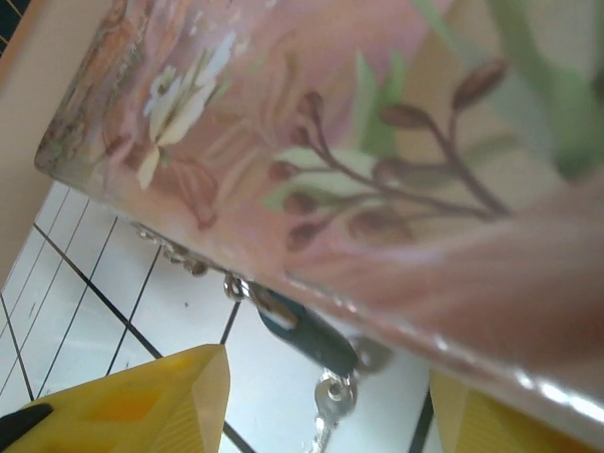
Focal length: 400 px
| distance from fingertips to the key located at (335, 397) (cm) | 4.4 |
